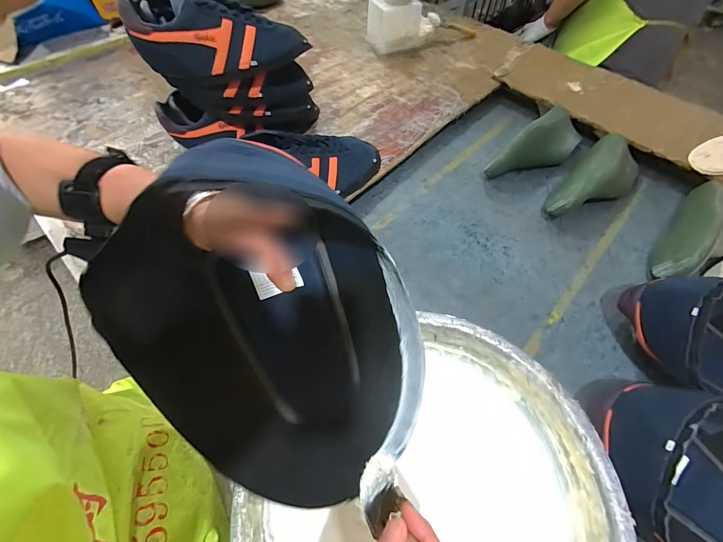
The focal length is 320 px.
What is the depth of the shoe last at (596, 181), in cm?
62.8
